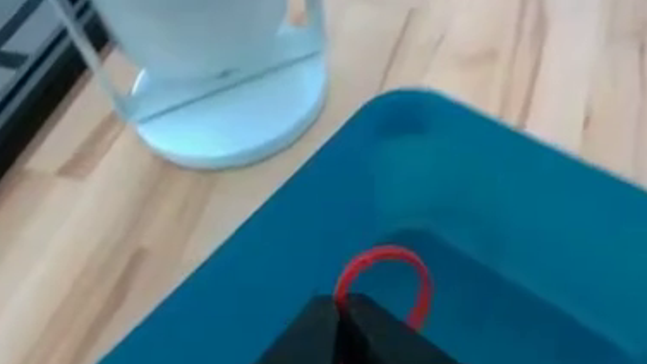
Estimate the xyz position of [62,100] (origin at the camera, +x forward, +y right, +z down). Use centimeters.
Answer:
(31.6, -15.0, -4.7)

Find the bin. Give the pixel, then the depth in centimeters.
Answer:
(548,253), 19.2 centimeters

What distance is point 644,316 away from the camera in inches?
6.93

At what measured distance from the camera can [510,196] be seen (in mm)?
192

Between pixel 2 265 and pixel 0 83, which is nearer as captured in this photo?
pixel 2 265

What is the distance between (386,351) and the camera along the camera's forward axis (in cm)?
7.9

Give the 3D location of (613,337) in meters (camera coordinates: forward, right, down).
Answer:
(0.193, 0.100, 0.054)

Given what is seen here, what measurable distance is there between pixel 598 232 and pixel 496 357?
0.057 meters

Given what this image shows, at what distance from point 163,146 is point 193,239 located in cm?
5.3

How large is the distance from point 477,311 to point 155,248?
140 millimetres

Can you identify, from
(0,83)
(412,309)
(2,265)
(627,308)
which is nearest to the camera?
(627,308)

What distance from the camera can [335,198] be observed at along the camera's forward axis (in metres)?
0.194

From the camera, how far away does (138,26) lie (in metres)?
0.229

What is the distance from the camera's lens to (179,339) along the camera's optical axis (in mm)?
161

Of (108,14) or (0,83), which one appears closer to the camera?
(108,14)

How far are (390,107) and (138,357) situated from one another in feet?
0.369

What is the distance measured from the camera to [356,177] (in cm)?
19.9

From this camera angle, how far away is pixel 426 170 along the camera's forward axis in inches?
8.16

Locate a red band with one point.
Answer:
(388, 280)
